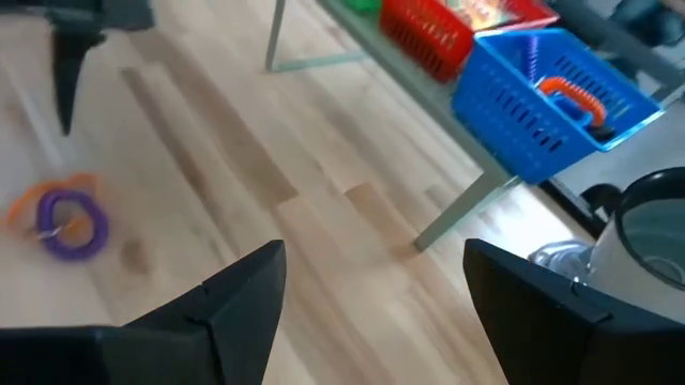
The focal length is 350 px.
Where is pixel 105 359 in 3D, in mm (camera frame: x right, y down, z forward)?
(-26, 18, 36)

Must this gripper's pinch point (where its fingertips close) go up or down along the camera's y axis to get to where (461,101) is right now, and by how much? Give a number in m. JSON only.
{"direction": "up", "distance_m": 0.087}

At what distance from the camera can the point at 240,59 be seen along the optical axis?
17.72 inches

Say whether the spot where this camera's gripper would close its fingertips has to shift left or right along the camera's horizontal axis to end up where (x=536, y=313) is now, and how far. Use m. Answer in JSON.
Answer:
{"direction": "right", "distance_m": 0.029}

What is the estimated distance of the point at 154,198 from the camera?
30.2cm

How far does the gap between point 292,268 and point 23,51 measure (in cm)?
35.4

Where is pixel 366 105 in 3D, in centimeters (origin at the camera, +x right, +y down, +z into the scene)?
(2.3, -11.9, 47.9)

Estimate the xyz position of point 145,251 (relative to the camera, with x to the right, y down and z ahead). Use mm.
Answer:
(-164, 48, 273)

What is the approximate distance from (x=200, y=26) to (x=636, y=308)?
1.753ft

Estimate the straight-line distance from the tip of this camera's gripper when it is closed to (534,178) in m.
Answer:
0.178

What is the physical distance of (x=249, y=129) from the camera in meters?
0.385

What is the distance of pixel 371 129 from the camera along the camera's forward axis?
45.0 cm

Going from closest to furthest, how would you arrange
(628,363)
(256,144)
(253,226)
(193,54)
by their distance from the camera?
(628,363), (253,226), (256,144), (193,54)

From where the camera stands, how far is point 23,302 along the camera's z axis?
0.750ft

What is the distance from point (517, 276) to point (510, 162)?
0.193 m

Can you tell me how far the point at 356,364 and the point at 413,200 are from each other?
19.2 centimetres

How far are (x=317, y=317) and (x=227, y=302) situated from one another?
237 millimetres

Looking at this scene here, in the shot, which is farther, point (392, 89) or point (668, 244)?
point (392, 89)

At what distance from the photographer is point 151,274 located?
0.868ft

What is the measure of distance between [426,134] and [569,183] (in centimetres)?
21.5

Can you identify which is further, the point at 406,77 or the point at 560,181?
the point at 560,181

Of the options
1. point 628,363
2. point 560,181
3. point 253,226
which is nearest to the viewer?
point 628,363

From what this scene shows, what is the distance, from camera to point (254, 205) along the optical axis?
33.0cm

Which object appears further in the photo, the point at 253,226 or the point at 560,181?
the point at 560,181

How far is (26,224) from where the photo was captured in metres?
0.256

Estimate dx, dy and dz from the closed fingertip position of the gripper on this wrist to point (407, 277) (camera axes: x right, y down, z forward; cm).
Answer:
(4.5, 6.6, 22.8)

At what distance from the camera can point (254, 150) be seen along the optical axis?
369 millimetres
